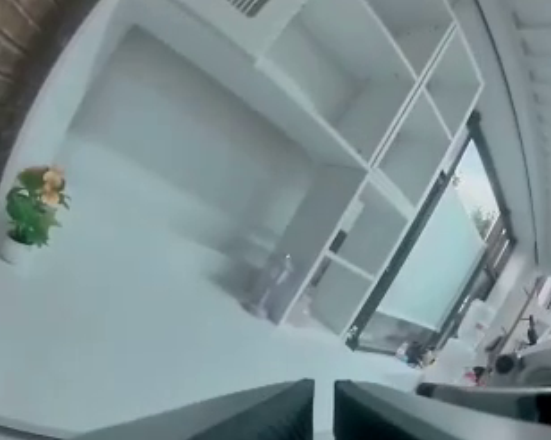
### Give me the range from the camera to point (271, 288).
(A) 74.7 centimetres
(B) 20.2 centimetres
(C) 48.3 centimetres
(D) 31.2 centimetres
A

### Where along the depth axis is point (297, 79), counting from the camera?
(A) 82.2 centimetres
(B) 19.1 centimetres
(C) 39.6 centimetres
A

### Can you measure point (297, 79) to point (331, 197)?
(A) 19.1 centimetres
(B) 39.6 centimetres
B

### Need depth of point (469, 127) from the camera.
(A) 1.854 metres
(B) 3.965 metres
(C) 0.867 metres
A

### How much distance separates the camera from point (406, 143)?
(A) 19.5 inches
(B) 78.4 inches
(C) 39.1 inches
C

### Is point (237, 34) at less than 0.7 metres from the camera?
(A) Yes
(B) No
A

